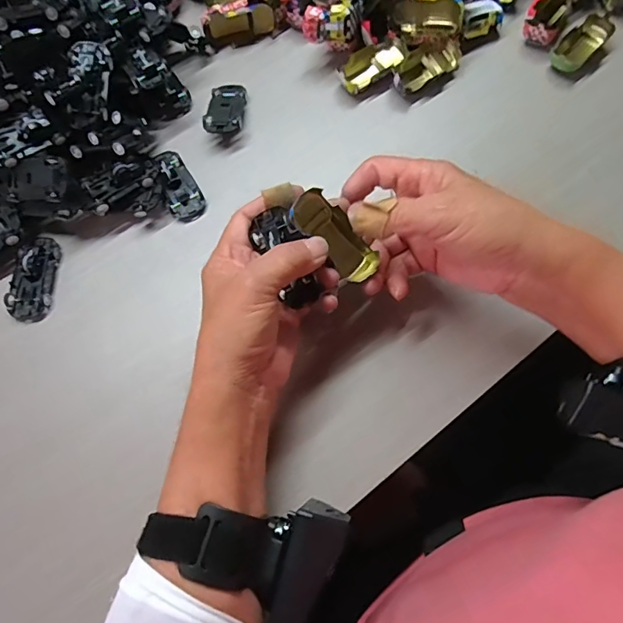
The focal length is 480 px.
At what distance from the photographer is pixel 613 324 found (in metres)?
0.270

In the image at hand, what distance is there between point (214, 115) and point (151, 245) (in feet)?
0.395

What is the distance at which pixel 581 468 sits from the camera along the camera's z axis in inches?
16.23

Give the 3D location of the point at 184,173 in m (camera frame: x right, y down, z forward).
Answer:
(-0.103, -0.112, 0.391)

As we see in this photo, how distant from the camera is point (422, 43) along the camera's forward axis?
42.5 cm

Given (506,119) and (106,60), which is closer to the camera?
(106,60)

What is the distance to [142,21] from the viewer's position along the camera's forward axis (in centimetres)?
38.9

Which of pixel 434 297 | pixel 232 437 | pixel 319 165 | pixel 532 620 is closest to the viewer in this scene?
pixel 532 620

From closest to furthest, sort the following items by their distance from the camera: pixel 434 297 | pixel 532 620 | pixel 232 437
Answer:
pixel 532 620
pixel 232 437
pixel 434 297

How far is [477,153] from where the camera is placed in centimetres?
41.8

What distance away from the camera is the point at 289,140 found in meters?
0.414

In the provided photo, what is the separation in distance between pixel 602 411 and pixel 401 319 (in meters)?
0.136

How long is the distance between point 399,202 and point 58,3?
0.336 metres

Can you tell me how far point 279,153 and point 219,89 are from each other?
80mm

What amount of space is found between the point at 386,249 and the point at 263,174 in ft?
0.460

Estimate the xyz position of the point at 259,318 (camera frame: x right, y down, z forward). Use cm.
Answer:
(-2.8, 0.4, 25.9)

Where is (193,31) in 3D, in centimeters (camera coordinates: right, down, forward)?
(-10.2, -24.3, 41.9)

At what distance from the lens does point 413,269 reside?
0.326 metres

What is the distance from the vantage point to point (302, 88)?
16.71 inches

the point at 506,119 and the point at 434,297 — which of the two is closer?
the point at 434,297

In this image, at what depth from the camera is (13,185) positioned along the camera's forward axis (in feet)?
1.159

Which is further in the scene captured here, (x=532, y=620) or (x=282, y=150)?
(x=282, y=150)

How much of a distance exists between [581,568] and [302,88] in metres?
0.396
